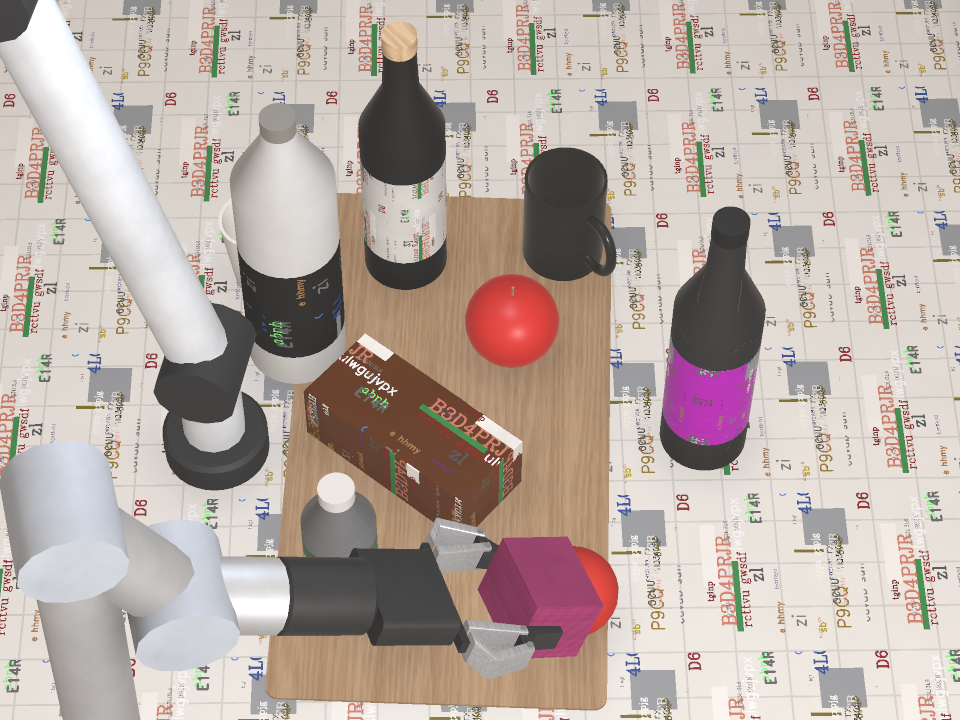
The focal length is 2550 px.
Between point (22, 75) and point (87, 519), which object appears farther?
point (22, 75)

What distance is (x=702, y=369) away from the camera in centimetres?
211.0

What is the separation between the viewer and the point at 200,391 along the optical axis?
210.2cm

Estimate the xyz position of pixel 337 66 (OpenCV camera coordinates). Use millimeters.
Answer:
(-140, -288, 2504)

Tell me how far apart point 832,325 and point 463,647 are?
69.1cm

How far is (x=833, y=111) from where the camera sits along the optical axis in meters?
2.473

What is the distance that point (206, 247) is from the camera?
2.372 meters

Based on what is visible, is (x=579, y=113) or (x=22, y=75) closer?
(x=22, y=75)

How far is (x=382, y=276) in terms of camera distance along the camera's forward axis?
2334 mm

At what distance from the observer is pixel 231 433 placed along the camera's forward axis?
7.169 feet

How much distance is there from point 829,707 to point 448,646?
31.8 centimetres

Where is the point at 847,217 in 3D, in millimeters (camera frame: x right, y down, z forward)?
(346, -134, 2396)

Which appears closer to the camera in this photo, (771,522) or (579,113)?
(771,522)

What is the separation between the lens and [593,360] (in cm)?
229.5

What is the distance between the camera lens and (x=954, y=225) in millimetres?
2391

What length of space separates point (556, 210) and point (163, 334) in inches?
15.63

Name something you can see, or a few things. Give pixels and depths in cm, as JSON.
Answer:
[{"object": "bottle", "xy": [713, 352], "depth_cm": 208.7}]

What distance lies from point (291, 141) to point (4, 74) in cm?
54.7
